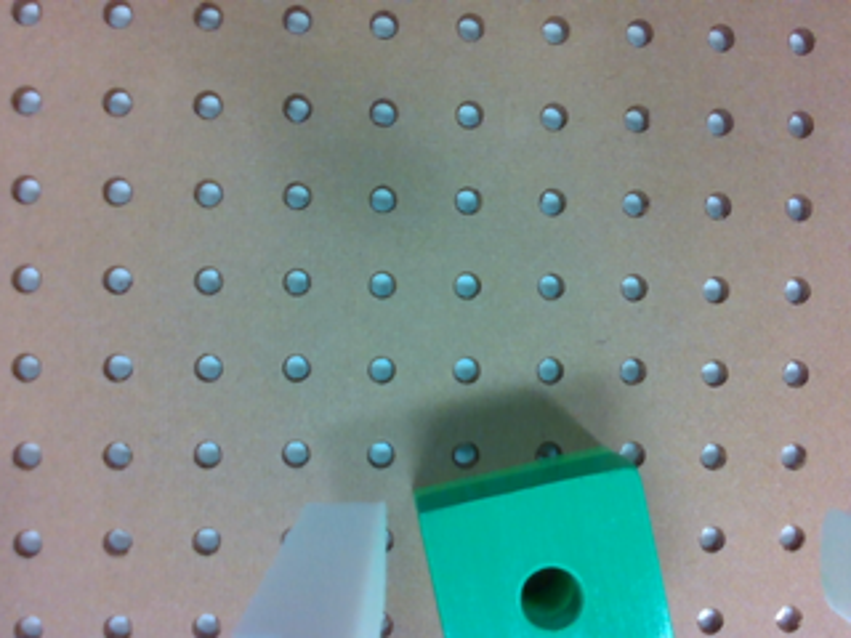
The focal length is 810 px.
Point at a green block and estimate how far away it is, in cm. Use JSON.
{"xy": [541, 548], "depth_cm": 21.5}
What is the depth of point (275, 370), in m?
0.239
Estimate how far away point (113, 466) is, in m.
0.237
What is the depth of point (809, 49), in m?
0.250
